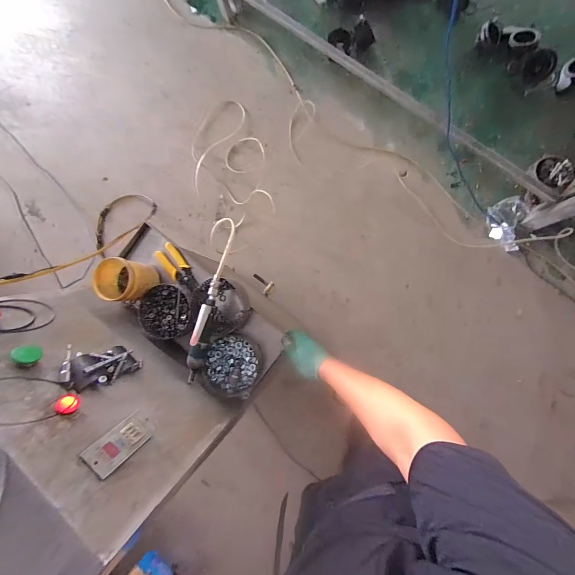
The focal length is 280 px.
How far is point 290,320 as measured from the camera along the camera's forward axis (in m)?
1.291

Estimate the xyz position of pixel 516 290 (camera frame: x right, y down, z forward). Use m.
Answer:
(1.045, 0.012, 1.288)

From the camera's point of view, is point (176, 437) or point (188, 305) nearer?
point (176, 437)

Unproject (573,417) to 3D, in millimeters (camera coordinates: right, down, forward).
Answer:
(1183, 537, 1166)

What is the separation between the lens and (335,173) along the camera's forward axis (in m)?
1.334

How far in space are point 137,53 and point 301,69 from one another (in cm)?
107.6

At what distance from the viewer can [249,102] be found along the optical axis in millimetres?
1593

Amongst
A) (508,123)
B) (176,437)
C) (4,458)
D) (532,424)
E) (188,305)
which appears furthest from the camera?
(508,123)

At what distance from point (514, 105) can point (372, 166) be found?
806 mm

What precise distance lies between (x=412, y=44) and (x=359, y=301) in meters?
1.481

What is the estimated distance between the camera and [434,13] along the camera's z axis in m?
1.480

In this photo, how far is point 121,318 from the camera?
70.9cm

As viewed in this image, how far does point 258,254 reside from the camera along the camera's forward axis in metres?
1.415

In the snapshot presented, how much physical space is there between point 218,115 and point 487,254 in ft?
5.037

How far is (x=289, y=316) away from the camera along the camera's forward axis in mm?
1309

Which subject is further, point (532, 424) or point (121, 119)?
point (121, 119)

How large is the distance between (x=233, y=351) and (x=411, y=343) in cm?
99.6

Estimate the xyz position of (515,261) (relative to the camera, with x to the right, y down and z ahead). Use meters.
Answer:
(1.040, -0.118, 1.288)

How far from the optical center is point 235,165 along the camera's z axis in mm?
1547

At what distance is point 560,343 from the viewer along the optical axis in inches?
48.32

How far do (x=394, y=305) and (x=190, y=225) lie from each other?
1.153 meters

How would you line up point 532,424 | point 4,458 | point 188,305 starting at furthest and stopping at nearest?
1. point 532,424
2. point 188,305
3. point 4,458

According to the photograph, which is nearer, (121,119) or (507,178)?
(507,178)
